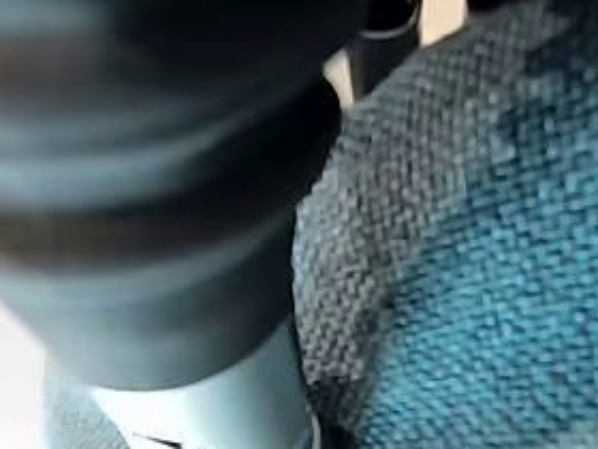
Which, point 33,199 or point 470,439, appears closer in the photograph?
point 33,199

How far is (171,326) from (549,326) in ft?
0.175

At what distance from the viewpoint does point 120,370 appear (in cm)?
8.3

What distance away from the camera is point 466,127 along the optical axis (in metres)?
0.105

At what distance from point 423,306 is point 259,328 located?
0.106 ft

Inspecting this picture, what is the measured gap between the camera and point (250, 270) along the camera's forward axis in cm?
7.9

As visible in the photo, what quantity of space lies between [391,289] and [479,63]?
0.038 meters

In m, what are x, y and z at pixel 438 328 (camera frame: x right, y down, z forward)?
(0.023, 0.017, 0.106)

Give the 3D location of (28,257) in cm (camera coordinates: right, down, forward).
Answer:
(-2.5, 0.3, 6.7)

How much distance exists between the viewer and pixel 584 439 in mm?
91

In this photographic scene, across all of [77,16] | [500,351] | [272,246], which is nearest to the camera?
[77,16]

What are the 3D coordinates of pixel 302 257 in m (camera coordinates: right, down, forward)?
(0.001, 0.006, 0.126)

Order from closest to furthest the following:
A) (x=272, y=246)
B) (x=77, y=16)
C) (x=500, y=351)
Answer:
(x=77, y=16)
(x=272, y=246)
(x=500, y=351)

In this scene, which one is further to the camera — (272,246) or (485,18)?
(485,18)

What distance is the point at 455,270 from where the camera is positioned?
10.4 cm

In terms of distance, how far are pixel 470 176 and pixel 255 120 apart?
4.8 centimetres

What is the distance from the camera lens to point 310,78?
7.0 cm

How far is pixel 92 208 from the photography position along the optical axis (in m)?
0.067

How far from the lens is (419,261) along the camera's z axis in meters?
0.109

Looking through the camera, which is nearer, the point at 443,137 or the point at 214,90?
the point at 214,90

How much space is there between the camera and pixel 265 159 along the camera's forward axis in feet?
0.231

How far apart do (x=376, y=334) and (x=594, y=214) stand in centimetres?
4.1
